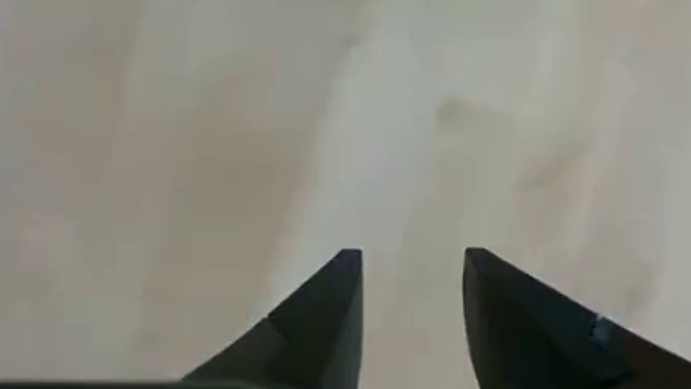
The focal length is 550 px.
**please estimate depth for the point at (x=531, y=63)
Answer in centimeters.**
24.0 cm

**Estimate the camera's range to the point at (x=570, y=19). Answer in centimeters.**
24.2 cm

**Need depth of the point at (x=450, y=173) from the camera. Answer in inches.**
9.3 in

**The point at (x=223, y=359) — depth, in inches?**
2.5 in

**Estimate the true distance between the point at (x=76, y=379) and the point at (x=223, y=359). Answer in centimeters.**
17.6 cm

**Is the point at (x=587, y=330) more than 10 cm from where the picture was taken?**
no

